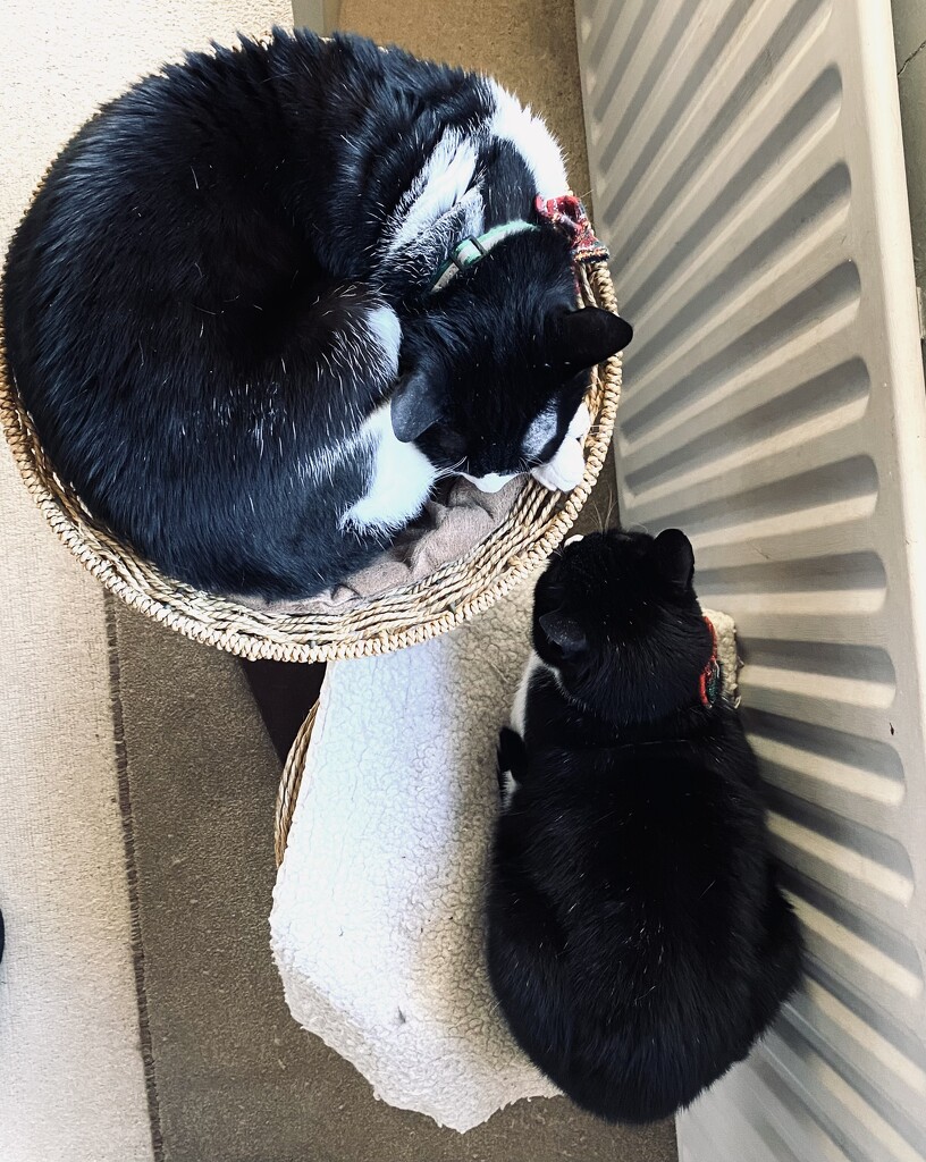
The white fleece blanket near 410,868 is how far from the camera?
[1] 84.0 centimetres
[2] 27.3 centimetres
[3] 15.5 centimetres
[4] 47.9 centimetres
Answer:
1
From where this photo was taken, how far away is pixel 151,582?
[1] 44.8 centimetres
[2] 73.9 centimetres
[3] 27.1 centimetres
Answer:
2
What is the distance between the camera and the black and white cat near 631,841?
[1] 75.3 centimetres
[2] 110.9 centimetres
Answer:
1
Which has the larger distance to the camera, pixel 78,220 or pixel 110,851?
[1] pixel 78,220
[2] pixel 110,851
Answer:
2
Length of the straight line joining the black and white cat near 631,841 and the white fleece blanket near 410,868?
[1] 5.0 centimetres
[2] 9.5 centimetres
[3] 17.8 centimetres
[4] 2.7 centimetres
Answer:
3
is the camera less than 100 centimetres away from pixel 587,962
[1] No
[2] Yes
Answer:
2
